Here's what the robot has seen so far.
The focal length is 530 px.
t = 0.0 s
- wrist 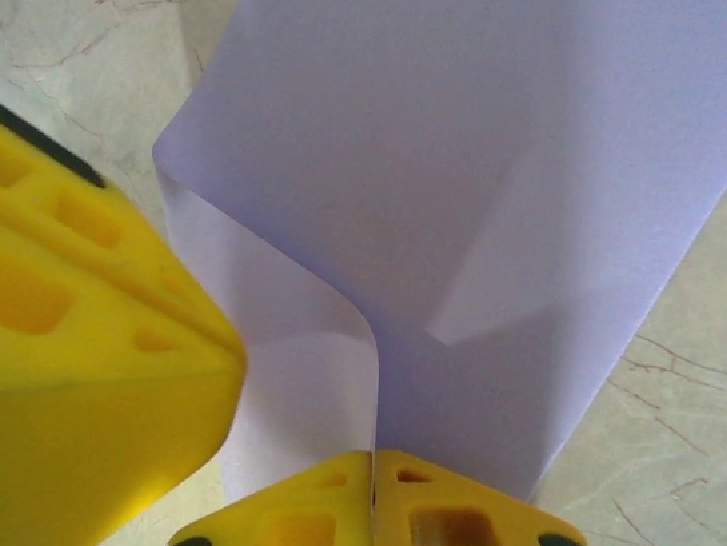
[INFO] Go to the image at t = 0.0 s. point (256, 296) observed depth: 0.105 m
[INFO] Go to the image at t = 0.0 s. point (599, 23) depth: 0.079 m
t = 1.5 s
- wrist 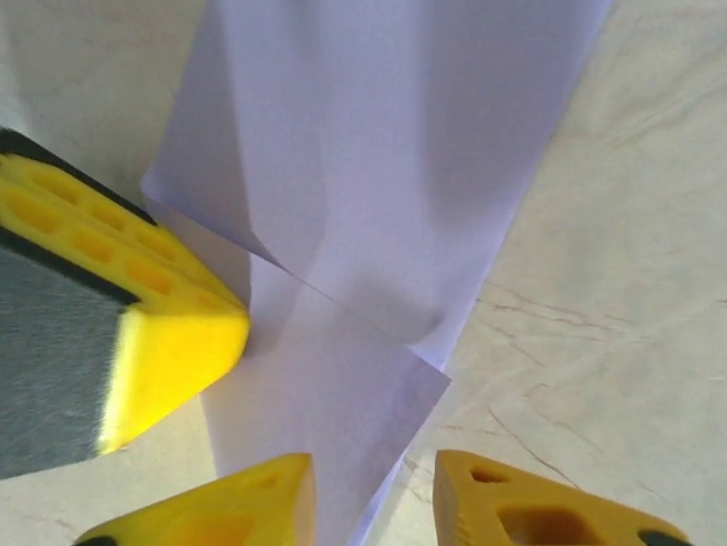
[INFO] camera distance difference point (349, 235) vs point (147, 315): 0.027 m
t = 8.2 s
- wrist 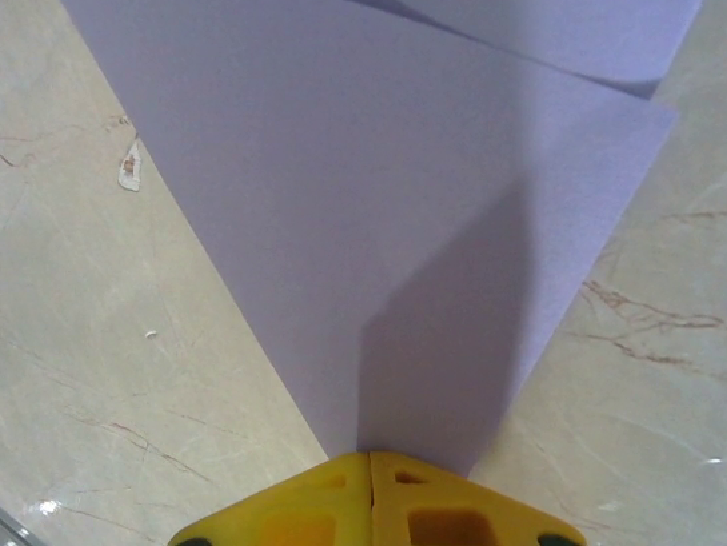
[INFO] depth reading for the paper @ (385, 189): 0.068 m
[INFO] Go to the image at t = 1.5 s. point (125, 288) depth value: 0.098 m
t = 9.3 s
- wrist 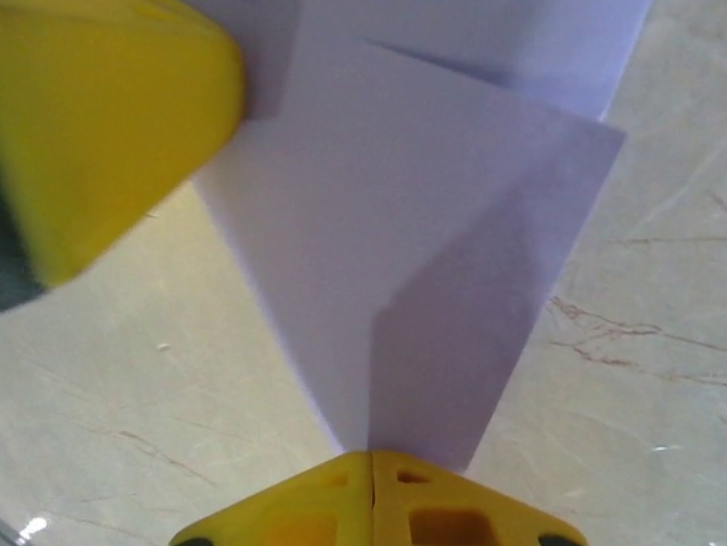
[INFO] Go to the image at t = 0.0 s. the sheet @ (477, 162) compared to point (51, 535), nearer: point (51, 535)
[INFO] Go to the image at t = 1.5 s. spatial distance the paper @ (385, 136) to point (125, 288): 0.063 m
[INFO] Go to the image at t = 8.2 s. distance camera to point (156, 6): 0.075 m
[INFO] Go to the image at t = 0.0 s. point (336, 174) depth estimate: 0.097 m
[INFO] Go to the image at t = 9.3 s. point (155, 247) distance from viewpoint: 0.109 m
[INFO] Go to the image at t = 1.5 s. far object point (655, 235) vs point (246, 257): point (246, 257)
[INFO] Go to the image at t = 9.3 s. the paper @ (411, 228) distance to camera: 0.081 m
